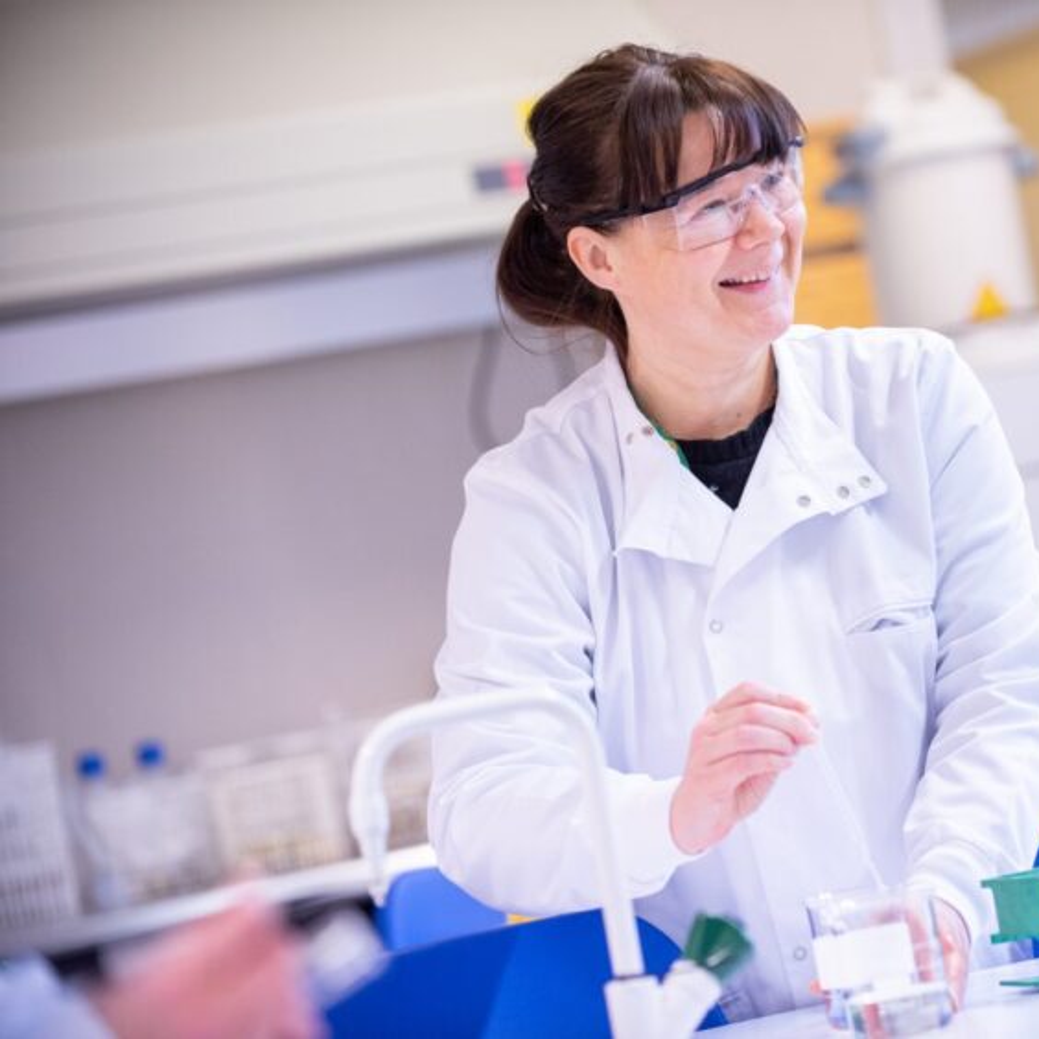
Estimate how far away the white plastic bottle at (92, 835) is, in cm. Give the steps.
Endpoints: (82, 749), (108, 910)
Actual size ~ 18.6 cm
Apparent size = sqrt((108 - 82)**2 + (910 - 749)**2) = 163 px
Focal length ~ 3740 px
Distance = focal length * actual size / apparent size = 3740 * 18.6 / 163 = 426.8 cm
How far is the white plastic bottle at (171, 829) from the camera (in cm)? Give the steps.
Endpoints: (154, 738), (182, 894)
Actual size ~ 17.9 cm
Apparent size = sqrt((182 - 154)**2 + (894 - 738)**2) = 158 px
Distance = focal length * actual size / apparent size = 3740 * 17.9 / 158 = 423.7 cm
